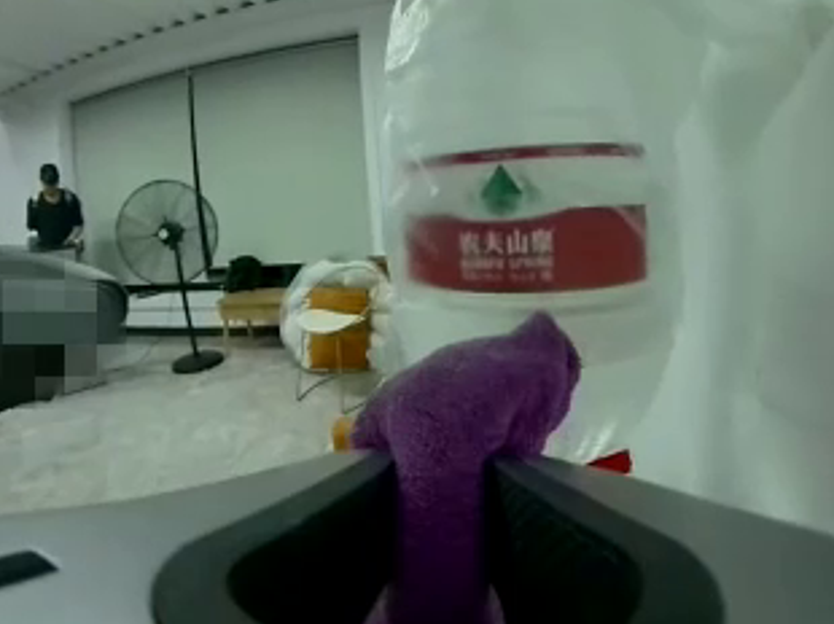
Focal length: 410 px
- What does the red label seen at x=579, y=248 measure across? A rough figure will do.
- ~0.05m.
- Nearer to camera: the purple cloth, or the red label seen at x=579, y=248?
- The purple cloth.
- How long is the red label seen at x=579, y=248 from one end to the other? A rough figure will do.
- ~0.17m.
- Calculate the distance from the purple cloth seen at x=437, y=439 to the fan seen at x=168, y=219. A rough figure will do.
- ~3.36m.
